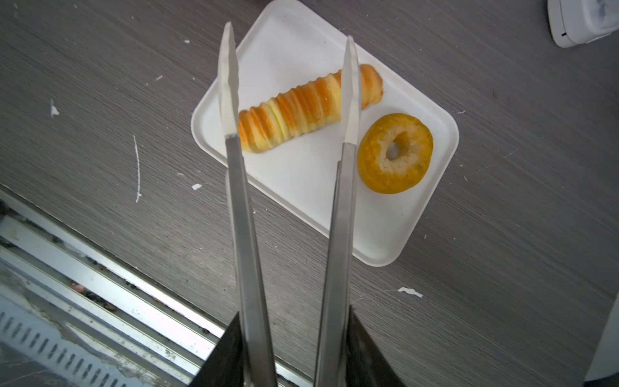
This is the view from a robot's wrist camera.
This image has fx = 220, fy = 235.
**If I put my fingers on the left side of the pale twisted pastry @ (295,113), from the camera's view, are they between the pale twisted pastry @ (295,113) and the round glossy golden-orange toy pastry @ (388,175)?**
no

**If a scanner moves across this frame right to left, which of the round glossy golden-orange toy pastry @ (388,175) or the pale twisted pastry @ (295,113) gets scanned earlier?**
the round glossy golden-orange toy pastry

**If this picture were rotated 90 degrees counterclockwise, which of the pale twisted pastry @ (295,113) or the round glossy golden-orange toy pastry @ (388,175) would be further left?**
the pale twisted pastry

